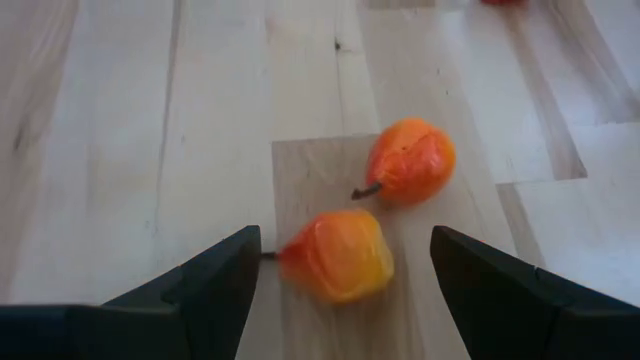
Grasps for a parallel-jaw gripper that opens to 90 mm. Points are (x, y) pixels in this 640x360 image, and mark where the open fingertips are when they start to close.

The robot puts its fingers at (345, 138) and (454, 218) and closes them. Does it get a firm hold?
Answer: Yes

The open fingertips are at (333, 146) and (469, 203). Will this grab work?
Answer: Yes

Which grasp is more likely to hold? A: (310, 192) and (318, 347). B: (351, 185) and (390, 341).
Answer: A

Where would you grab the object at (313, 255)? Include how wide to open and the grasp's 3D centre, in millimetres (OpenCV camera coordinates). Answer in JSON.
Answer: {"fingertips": [[270, 214], [398, 316]], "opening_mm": 55, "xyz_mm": [3, 27, 109]}

